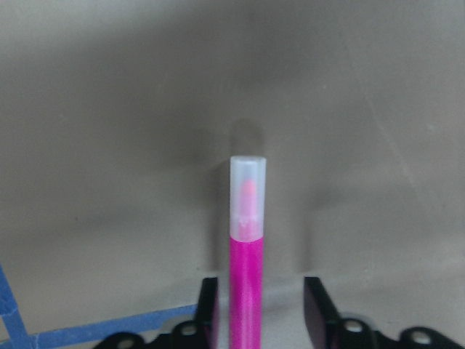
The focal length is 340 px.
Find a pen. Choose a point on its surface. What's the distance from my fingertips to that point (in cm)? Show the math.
Where the fingertips would meet: pixel (260, 296), depth ~ 16.0 cm
Pen: pixel (248, 169), depth ~ 14.9 cm
Forward = object depth - fingertip depth = 14.9 - 16.0 = -1.1 cm
Right of the fingertips ~ -0.6 cm
Down from the fingertips ~ -6.0 cm
Distance = sqrt(forward**2 + right**2 + down**2) = sqrt((-1.1)**2 + (-0.6)**2 + (-6.0)**2) = 6.1 cm
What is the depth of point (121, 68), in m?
0.147
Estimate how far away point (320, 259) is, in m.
0.165
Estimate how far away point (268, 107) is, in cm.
14.9
